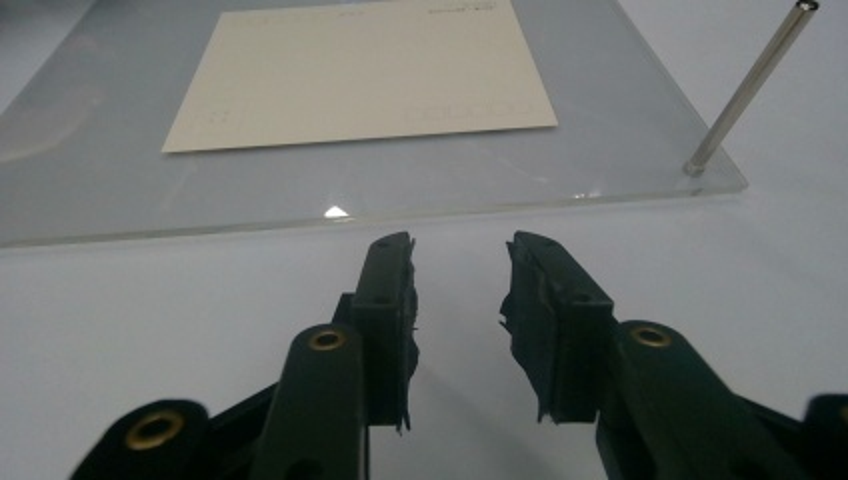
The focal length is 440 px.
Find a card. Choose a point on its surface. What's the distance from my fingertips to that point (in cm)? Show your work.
Where the fingertips would meet: at (457, 265), depth ≈ 11.2 cm
Card: at (361, 77), depth ≈ 23.6 cm
Ahead = object depth − fingertip depth = 23.6 − 11.2 = 12.4 cm
Right of the fingertips ≈ -4.3 cm
Down from the fingertips ≈ -9.5 cm
Distance = √(ahead² + right² + down²) = √(12.4² + (-4.3)² + (-9.5)²) = 16.2 cm
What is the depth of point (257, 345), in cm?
14.6
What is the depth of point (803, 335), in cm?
14.3
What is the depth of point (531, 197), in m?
0.18
